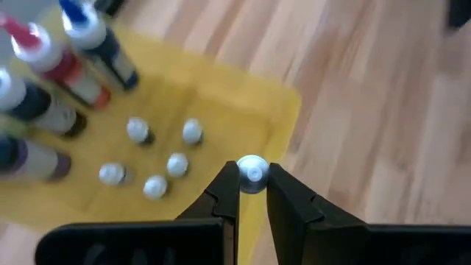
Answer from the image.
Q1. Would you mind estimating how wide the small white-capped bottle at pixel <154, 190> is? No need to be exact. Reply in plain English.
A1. Approximately 2 cm.

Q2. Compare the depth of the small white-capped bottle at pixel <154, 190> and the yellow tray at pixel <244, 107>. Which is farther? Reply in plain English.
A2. The yellow tray is more distant.

